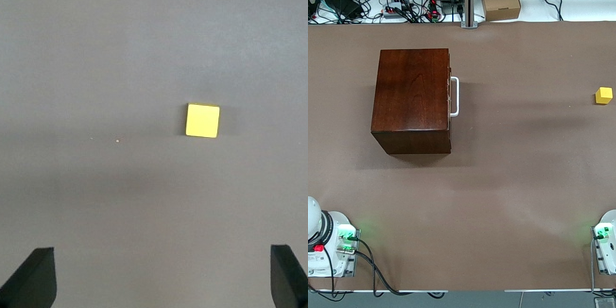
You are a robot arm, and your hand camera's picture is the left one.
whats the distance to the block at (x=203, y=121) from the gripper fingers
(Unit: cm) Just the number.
42
